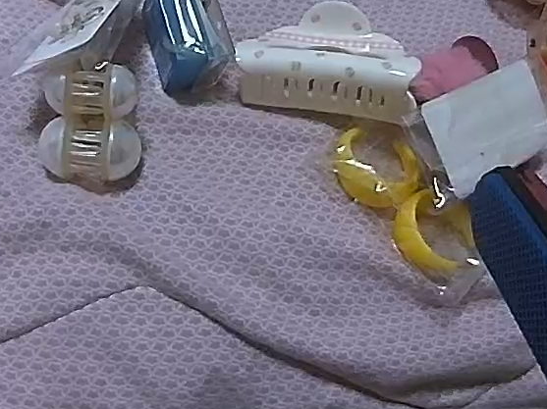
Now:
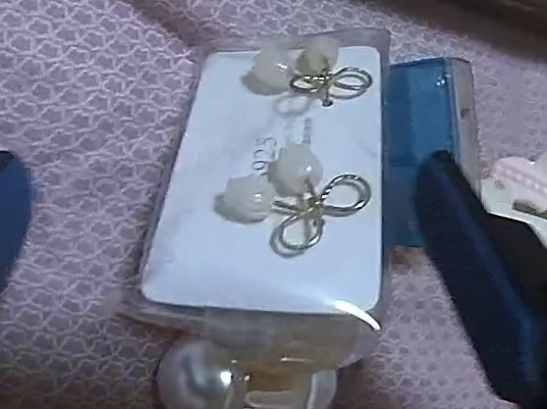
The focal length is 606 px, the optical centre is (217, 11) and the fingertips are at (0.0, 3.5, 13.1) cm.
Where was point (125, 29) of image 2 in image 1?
[27, 3]
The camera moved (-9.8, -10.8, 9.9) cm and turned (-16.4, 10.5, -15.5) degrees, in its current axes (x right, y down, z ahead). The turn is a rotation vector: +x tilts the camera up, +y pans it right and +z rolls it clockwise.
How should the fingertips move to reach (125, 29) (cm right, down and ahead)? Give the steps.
Match in image 1: (27, 3)
Lens distortion: small
Without the rotation = (27, 3) rotated by (16.4, -10.5, 15.5) degrees = (-84, -259)
Shift in y = -259 - 29 = -288 px
Pixels from centre = -259 - 11 = -270 px
Depth = (focal length * move down - pixels from centre * move ahead) / shift = (606 * (-10.8) - (-270) * 9.9) / (-288) = (-6544.8 - (-2673)) / (-288) = -3871.8 / (-288) = 13.4 cm
Right of the camera = (x - centre x) * depth / focal length = (125 - 217) * 13.4 / 606 = -2.0 cm
Down from the camera = (y - centre y) * depth / focal length = (29 - 11) * 13.4 / 606 = 0.4 cm
From the fingertips = (right, down, depth) - fingertips = (-2.0, 0.4, 13.4) - (0.0, 3.5, 13.1) = (-2.0, -3.1, 0.3) cm
Would the fingertips close on that exact spot? no
